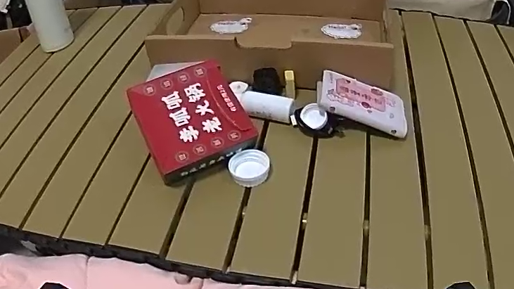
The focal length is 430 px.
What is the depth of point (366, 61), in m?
0.496
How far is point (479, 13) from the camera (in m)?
0.687
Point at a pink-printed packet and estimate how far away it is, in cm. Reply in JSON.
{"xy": [364, 102], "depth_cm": 46.7}
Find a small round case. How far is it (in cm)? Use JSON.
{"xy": [313, 119], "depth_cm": 46.8}
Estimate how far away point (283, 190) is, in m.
0.420
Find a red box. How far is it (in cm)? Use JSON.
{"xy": [190, 121], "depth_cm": 42.9}
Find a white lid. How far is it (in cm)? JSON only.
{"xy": [249, 167], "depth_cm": 43.3}
